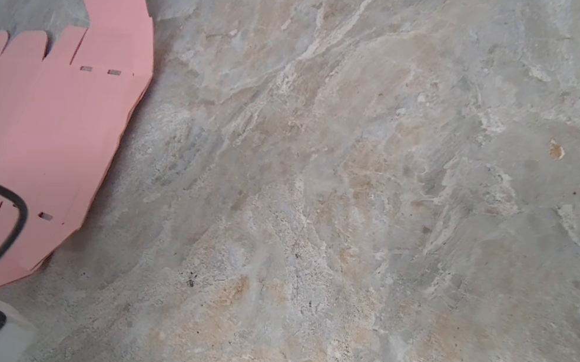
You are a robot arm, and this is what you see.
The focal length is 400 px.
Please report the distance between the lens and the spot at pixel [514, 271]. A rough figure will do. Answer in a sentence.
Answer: It's 20 cm away.
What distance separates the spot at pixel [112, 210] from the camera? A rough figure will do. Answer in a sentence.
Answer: The camera is 38 cm from the spot at pixel [112, 210].
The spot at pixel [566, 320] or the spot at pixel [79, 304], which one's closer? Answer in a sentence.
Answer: The closer one is the spot at pixel [566, 320].
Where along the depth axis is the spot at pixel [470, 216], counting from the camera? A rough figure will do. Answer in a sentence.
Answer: It's about 22 cm away.
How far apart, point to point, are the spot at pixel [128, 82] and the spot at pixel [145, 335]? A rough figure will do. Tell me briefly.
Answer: 23 cm
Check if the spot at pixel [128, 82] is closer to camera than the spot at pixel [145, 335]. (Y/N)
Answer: N
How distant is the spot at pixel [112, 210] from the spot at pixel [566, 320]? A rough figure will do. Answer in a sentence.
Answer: That's roughly 36 cm.
